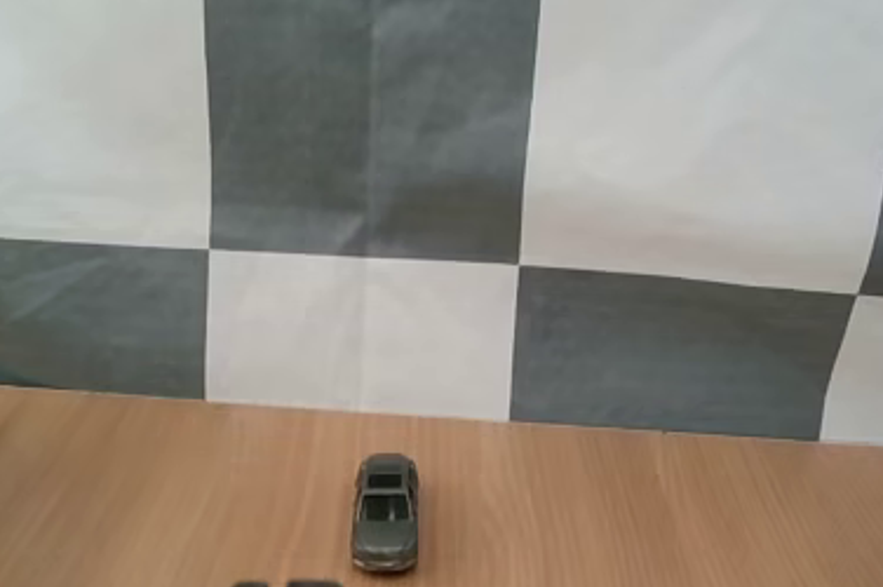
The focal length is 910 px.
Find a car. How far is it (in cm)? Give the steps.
Position in the image: (383, 548)
Endpoints: (355, 513), (416, 513)
Span in the image = 416 - 355 = 61 px
True span: about 2.4 cm
Depth = focal length * true span / span in the image = 910 * 2.4 / 61 = 35.8 cm
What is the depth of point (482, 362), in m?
0.467
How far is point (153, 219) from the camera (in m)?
0.462
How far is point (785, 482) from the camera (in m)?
0.427
